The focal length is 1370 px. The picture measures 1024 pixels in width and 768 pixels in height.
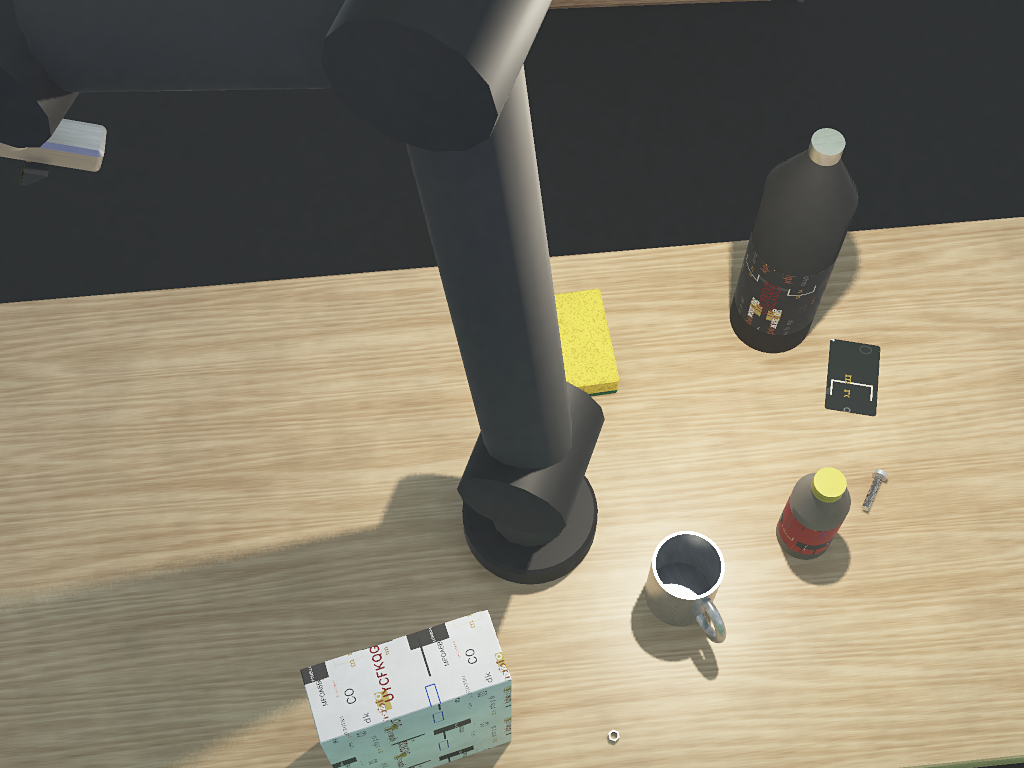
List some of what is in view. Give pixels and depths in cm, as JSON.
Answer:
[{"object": "sponge", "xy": [586, 342], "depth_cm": 144.6}, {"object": "bottle", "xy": [813, 514], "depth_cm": 128.0}]

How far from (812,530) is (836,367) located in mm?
237

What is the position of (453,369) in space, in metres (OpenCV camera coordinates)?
(-0.063, -0.015, 1.464)

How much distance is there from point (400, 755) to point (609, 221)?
141.1 cm

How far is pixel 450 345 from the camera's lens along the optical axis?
147.8 cm

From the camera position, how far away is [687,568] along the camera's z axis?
1356 millimetres

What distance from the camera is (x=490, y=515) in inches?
49.07

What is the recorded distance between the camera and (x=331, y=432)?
143.0 cm

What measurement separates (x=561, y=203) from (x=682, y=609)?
128.1cm

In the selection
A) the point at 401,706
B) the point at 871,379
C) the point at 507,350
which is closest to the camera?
the point at 507,350

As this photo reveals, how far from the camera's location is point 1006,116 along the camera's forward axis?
2.540m

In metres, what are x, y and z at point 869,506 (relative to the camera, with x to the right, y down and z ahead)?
(0.360, 0.123, 1.380)

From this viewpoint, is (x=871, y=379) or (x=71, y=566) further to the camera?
(x=871, y=379)

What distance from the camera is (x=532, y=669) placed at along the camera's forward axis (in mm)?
1313

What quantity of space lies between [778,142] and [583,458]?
1.459 metres

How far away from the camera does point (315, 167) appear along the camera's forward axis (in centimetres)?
248.6

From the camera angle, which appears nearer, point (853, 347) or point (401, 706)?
point (401, 706)

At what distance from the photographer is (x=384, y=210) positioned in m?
2.442
